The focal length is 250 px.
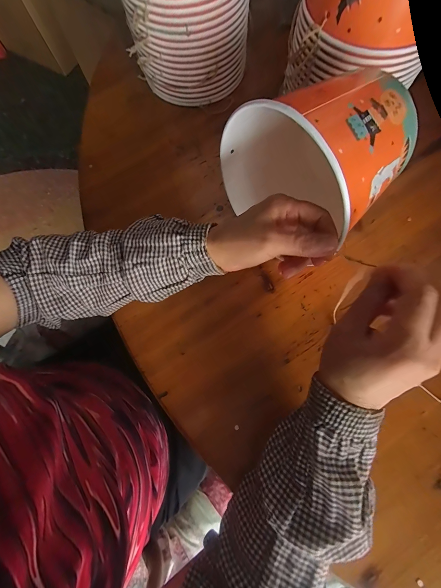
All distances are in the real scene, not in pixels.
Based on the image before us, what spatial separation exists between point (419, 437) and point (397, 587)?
0.138 m

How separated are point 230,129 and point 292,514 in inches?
13.48

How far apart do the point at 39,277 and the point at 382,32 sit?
16.60 inches

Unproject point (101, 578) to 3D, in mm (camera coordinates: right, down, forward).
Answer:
(-89, 214, 186)

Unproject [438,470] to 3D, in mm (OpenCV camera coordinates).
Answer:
(230, 186, 259)

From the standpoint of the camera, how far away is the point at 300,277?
1.039 feet

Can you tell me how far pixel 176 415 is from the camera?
0.933ft

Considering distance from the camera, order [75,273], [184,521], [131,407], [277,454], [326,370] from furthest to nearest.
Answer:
[184,521]
[131,407]
[75,273]
[277,454]
[326,370]

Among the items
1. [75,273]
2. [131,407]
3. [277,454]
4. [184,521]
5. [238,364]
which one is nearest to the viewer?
[277,454]

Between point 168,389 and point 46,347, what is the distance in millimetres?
399

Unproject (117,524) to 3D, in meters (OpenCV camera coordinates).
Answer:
(-0.091, 0.205, 0.218)

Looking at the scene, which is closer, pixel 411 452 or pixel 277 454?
pixel 277 454

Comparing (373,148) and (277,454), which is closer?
(373,148)

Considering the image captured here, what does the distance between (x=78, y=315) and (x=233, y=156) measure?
0.258 m

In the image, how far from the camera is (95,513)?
205mm

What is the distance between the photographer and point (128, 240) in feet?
0.818

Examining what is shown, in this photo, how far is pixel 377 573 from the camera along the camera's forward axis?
0.796 ft

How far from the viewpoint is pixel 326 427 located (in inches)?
7.55

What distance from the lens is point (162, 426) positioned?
39.1 cm

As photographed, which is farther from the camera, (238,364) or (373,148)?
(238,364)

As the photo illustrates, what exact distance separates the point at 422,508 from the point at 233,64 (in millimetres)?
597

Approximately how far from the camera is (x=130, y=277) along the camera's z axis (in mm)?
248

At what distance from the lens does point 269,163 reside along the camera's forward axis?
0.316m
